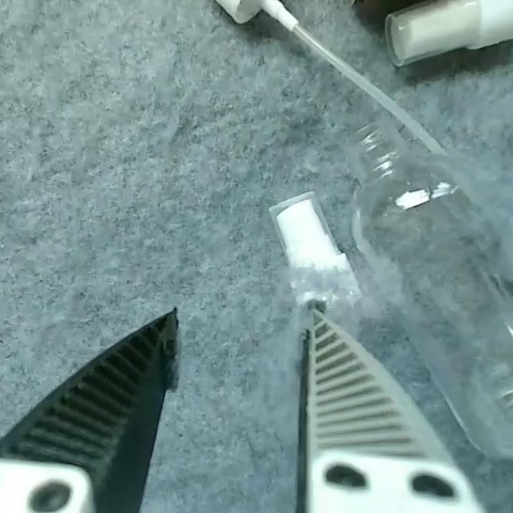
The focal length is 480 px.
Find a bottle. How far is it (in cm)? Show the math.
Position in the image: (424, 234)
Endpoints: (403, 318), (499, 262)
Size in pixels = √((499 - 403)² + (318 - 262)²) = 111 px
Actual size ≈ 3.9 cm
Distance from the camera = focal length · actual size / size in pixels = 480 · 3.9 / 111 = 16.9 cm
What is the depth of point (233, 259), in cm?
18.8
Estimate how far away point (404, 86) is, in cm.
17.4
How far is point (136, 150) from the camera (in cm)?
19.0
